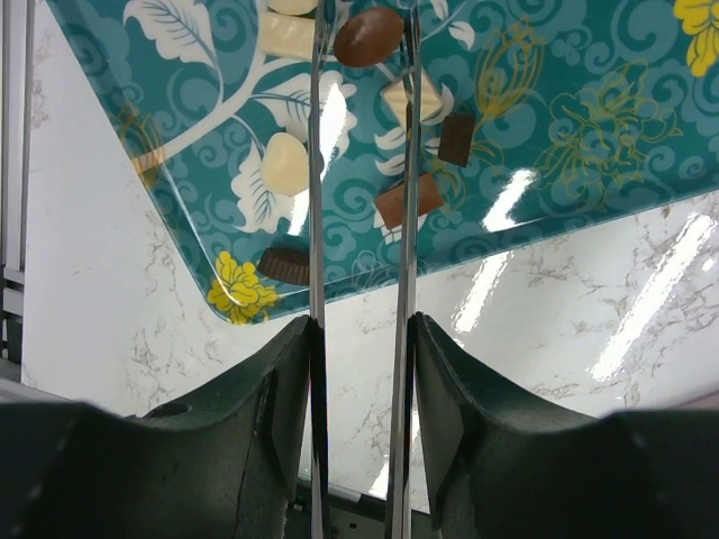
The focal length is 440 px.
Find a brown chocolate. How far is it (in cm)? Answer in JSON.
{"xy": [371, 36], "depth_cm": 20.5}
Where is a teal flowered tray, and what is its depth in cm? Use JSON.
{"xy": [592, 94], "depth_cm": 23.7}
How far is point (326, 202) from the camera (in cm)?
27.1
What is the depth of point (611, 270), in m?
0.28
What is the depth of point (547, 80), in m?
0.24
